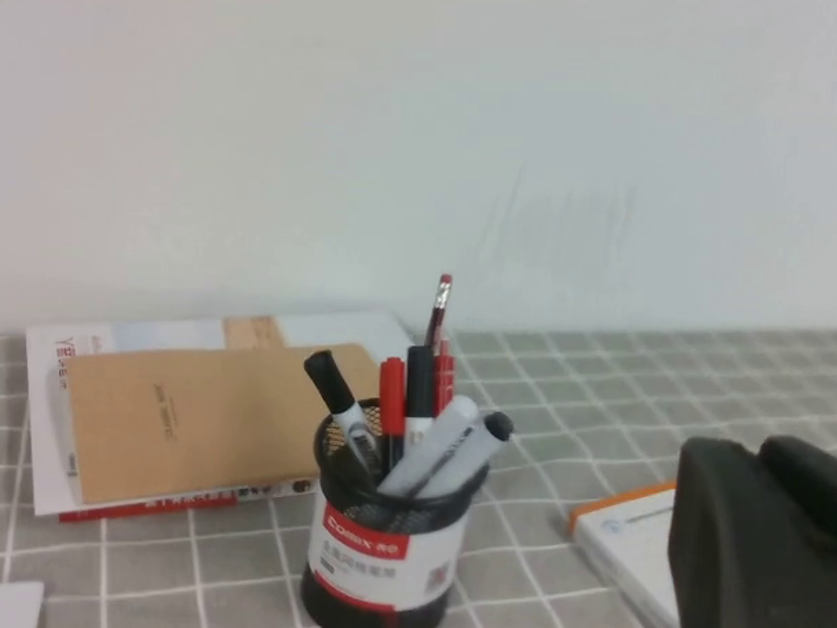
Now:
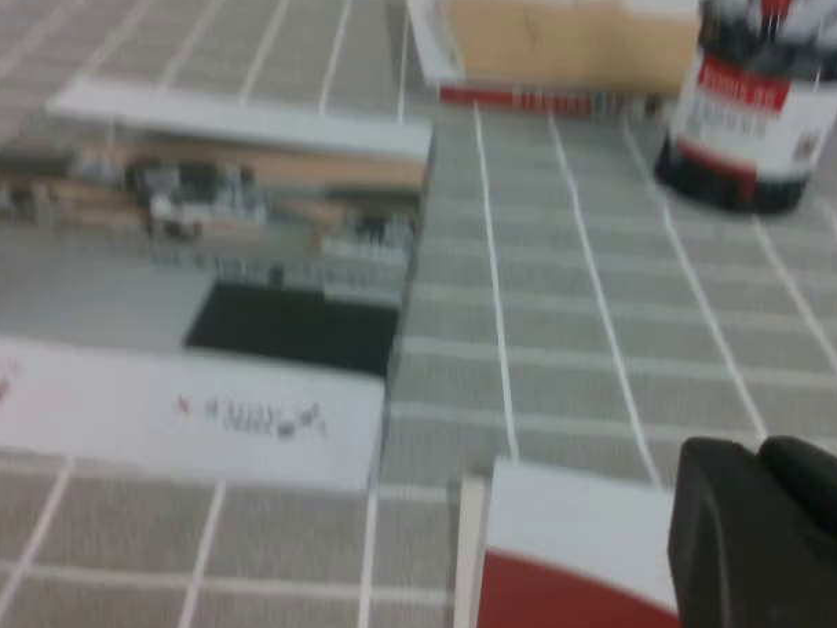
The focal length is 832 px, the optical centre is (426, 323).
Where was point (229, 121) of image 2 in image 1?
out of view
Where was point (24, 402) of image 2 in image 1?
out of view
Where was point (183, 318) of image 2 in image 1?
out of view
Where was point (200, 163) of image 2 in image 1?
out of view
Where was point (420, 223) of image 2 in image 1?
out of view
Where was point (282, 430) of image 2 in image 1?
out of view
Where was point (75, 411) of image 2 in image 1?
out of view
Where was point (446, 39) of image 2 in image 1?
[69, 438]
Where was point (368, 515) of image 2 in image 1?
out of view
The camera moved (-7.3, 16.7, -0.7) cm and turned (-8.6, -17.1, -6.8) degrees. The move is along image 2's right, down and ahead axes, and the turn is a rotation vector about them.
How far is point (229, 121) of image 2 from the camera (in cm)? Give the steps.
Same point in image 1: out of view, so can't triangulate
Estimated depth ~ 48.4 cm
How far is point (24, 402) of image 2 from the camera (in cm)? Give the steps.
Same point in image 1: out of view, so can't triangulate
Estimated depth ~ 29.4 cm
